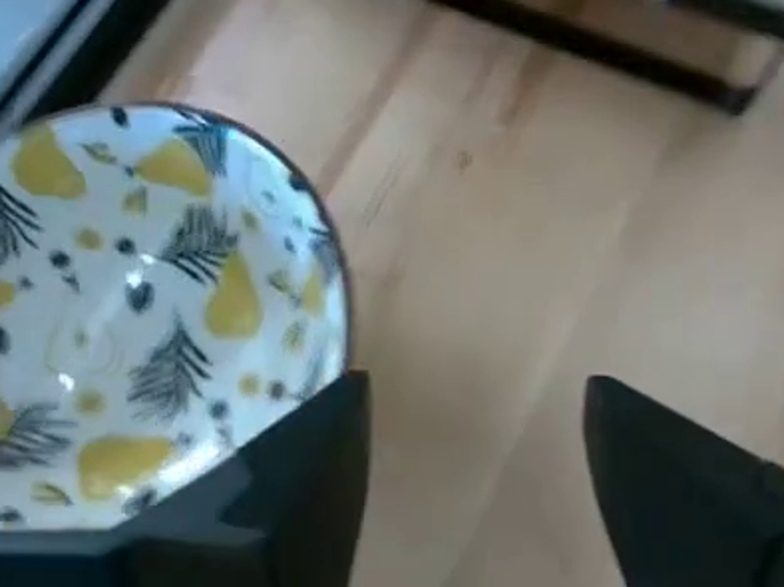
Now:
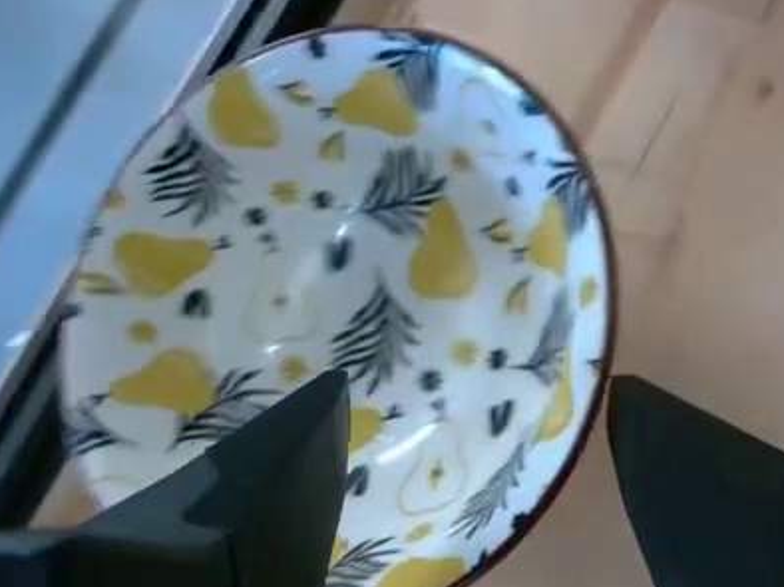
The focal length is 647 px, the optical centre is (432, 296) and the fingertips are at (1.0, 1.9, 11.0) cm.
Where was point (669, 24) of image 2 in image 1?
[394, 109]
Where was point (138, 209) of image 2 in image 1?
out of view
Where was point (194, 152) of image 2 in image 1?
out of view
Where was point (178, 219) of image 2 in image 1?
out of view
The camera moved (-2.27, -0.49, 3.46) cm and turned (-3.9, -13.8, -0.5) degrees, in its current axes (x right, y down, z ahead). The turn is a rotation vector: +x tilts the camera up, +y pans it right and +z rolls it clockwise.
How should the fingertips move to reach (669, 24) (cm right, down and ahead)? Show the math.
Same point in image 1: (394, 109)
Lens distortion: small
Corrected for the turn = (394, 109) rotated by (3.9, 13.8, 0.5) degrees = (554, 57)
Parallax in x = 554 - 669 = -115 px
Pixels from centre = 554 - 432 = 122 px
Depth = (focal length * move right - pixels from centre * move ahead) / parallax = (647 * (-2.27) - 122 * 3.46) / (-115) = (-1468.69 - 422.12) / (-115) = -1890.81 / (-115) = 16.4 cm
Right of the camera = (x - centre x) * depth / focal length = (669 - 432) * 16.4 / 647 = 6.0 cm
Down from the camera = (y - centre y) * depth / focal length = (24 - 296) * 16.4 / 647 = -6.9 cm
Offset = (right, down, depth) - fingertips = (6.0, -6.9, 16.4) - (1.0, 1.9, 11.0) = (5.0, -8.8, 5.4) cm
Would the fingertips close on that exact spot? no
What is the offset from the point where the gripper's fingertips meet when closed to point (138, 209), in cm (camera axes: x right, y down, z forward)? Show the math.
Same point in image 1: out of view, so can't triangulate
Depth by eye ≈ 14.3 cm
Right of the camera = (x - centre x) * depth / focal length = (138 - 432) * 14.3 / 647 = -6.5 cm
Down from the camera = (y - centre y) * depth / focal length = (209 - 296) * 14.3 / 647 = -1.9 cm
Offset = (right, down, depth) - fingertips = (-6.5, -1.9, 14.3) - (1.0, 1.9, 11.0) = (-7.5, -3.8, 3.3) cm
Would the fingertips close on that exact spot? no
